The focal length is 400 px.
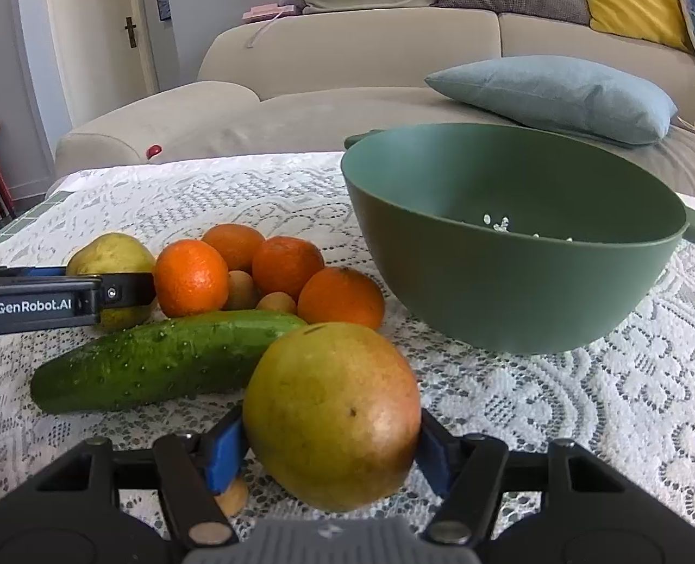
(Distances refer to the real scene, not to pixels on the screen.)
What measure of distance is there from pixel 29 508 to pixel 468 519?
77 mm

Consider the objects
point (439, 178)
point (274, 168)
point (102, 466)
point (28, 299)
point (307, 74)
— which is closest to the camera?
point (102, 466)

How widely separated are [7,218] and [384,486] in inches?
114.82

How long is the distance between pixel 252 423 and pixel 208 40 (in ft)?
5.58

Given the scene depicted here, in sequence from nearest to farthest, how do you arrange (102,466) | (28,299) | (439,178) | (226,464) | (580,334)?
1. (102,466)
2. (226,464)
3. (28,299)
4. (580,334)
5. (439,178)

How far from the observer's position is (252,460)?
0.16 m

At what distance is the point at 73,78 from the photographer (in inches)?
73.63

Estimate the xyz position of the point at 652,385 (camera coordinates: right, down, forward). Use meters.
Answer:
(0.166, 0.051, 0.169)

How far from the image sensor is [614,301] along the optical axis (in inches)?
5.78

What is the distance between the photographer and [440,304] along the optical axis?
17.6 cm

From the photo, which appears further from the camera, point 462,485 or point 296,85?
point 296,85

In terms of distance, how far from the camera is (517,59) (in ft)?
2.16

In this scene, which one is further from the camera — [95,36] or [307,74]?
[95,36]

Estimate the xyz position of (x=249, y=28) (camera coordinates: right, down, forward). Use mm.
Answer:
(-322, -885, 1183)

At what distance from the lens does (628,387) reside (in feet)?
0.56

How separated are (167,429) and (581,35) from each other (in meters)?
1.36

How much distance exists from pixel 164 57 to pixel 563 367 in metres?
3.15

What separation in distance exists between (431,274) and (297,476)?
97mm

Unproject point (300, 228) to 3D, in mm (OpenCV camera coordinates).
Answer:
(-39, -45, 339)

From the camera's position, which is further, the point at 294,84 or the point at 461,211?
the point at 294,84

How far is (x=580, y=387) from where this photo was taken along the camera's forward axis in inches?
6.91

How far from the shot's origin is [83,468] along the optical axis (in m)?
0.07

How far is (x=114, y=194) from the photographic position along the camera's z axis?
509 millimetres
